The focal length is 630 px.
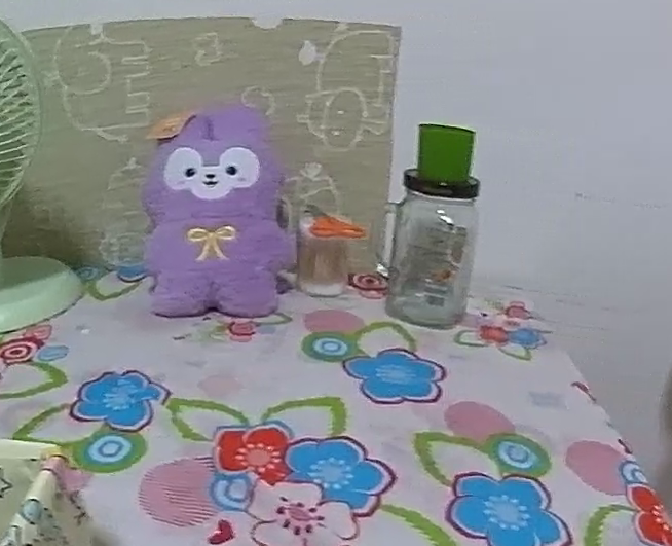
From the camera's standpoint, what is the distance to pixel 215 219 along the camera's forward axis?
0.589 meters

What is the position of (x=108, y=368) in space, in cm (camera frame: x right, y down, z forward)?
(-18.7, 7.6, 49.5)

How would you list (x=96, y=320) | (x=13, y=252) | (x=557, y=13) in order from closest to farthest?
(x=96, y=320)
(x=557, y=13)
(x=13, y=252)

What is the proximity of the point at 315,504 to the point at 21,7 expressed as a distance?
2.016ft

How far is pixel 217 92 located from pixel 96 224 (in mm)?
211

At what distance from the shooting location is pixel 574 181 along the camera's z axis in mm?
727

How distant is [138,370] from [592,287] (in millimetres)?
570

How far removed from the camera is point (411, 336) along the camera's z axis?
23.18 inches

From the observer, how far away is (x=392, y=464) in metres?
0.405

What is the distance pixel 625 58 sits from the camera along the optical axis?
2.223ft

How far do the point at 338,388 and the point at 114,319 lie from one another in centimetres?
23.7

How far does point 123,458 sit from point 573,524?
29.7 cm

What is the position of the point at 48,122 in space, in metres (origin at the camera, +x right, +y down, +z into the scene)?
(-0.317, -0.185, 0.662)

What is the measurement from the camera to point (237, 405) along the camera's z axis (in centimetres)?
45.6

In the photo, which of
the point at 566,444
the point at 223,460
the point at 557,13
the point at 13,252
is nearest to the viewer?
the point at 223,460

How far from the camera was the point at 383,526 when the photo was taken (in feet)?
1.139

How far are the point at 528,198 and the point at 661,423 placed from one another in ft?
1.355

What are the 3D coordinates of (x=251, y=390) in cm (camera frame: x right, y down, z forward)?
(-6.5, 9.0, 48.0)

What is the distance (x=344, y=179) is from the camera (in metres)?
0.713

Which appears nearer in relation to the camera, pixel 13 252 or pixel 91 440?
pixel 91 440

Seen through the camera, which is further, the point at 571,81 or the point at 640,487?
the point at 571,81

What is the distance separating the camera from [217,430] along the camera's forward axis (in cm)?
42.5

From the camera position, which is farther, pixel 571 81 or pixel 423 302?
pixel 571 81
